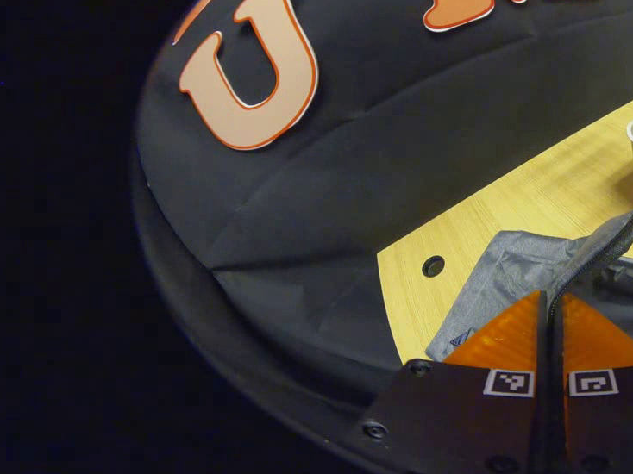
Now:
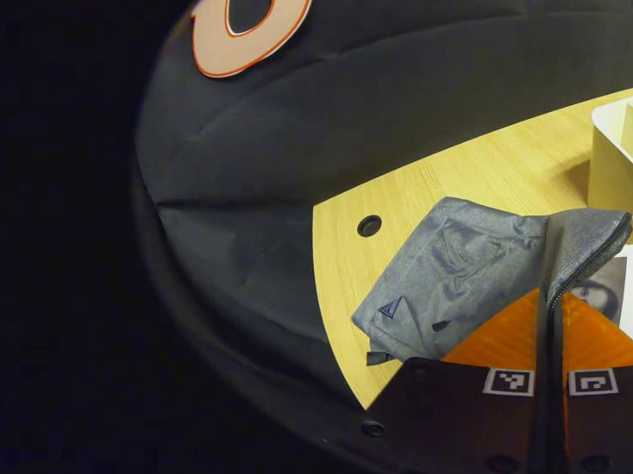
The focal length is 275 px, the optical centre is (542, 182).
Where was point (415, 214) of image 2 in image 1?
[474, 250]
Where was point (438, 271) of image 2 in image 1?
[502, 302]
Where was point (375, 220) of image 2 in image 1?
[438, 260]
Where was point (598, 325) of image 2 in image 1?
on the gripper
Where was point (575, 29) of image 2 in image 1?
[589, 40]
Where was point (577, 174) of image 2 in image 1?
[627, 188]
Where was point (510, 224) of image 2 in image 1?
[562, 249]
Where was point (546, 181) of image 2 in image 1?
[597, 199]
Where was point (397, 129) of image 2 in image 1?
[442, 170]
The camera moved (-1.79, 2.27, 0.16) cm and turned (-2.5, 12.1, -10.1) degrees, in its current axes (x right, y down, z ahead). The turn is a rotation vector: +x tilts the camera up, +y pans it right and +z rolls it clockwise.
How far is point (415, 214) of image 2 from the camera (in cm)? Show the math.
Match in image 1: (474, 250)
Lens distortion: too large to triangulate
Depth ≈ 47.9 cm
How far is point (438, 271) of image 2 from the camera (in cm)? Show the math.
Match in image 1: (502, 302)
Lens distortion: too large to triangulate
Depth ≈ 35.2 cm
